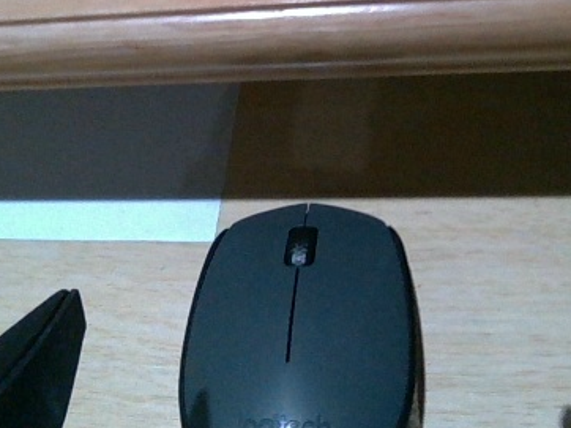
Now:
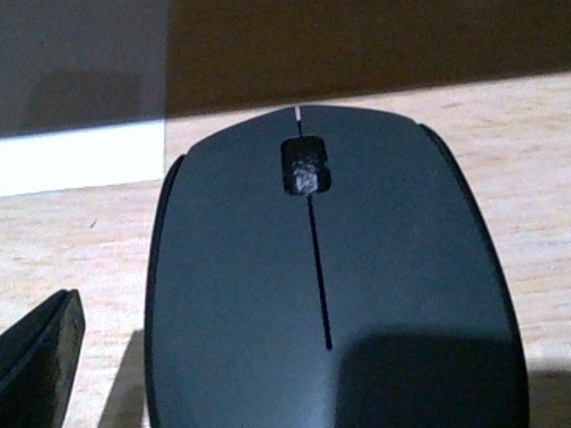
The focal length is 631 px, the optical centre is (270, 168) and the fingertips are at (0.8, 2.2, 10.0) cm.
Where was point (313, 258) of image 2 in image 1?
[290, 307]
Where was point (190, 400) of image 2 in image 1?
[203, 381]
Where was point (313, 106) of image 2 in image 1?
[319, 204]
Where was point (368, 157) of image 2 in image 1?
[344, 245]
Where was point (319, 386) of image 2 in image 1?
[279, 383]
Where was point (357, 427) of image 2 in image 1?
[297, 409]
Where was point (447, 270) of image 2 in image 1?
[372, 326]
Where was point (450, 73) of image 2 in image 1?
[427, 189]
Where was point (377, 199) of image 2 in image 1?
[342, 274]
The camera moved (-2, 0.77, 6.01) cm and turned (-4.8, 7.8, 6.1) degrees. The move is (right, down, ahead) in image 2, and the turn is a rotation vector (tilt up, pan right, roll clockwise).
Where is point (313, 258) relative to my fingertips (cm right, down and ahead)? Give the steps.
Match in image 1: (290, 307)
Lens distortion: small
Without the rotation = (290, 307) rotated by (4.8, -7.8, -6.1) degrees = (216, 255)
Shift in x = 216 - 313 = -97 px
Pixels from centre = 216 - 270 = -54 px
Depth = (focal length * move right - pixels from centre * move ahead) / shift = (631 * (-2) - (-54) * 6.01) / (-97) = (-1262 - (-324.54)) / (-97) = -937.46 / (-97) = 9.7 cm
Right of the camera = (x - centre x) * depth / focal length = (313 - 270) * 9.7 / 631 = 0.7 cm
Down from the camera = (y - centre y) * depth / focal length = (258 - 168) * 9.7 / 631 = 1.4 cm
Offset = (right, down, depth) - fingertips = (0.7, 1.4, 9.7) - (0.8, 2.2, 10.0) = (-0.1, -0.8, -0.3) cm
Would closing now pinch that exact spot? yes
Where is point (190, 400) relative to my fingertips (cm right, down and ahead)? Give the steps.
Match in image 1: (203, 381)
Lens distortion: small
Without the rotation = (203, 381) rotated by (4.8, -7.8, -6.1) degrees = (138, 338)
Shift in y = 338 - 400 = -62 px
Pixels from centre = 338 - 168 = 170 px
Depth = (focal length * move down - pixels from centre * move ahead) / shift = (631 * 0.77 - 170 * 6.01) / (-62) = (485.87 - 1021.7) / (-62) = -535.83 / (-62) = 8.6 cm
Right of the camera = (x - centre x) * depth / focal length = (190 - 270) * 8.6 / 631 = -1.1 cm
Down from the camera = (y - centre y) * depth / focal length = (400 - 168) * 8.6 / 631 = 3.2 cm
Offset = (right, down, depth) - fingertips = (-1.1, 3.2, 8.6) - (0.8, 2.2, 10.0) = (-1.9, 1.0, -1.4) cm
Would closing now pinch that exact spot? yes
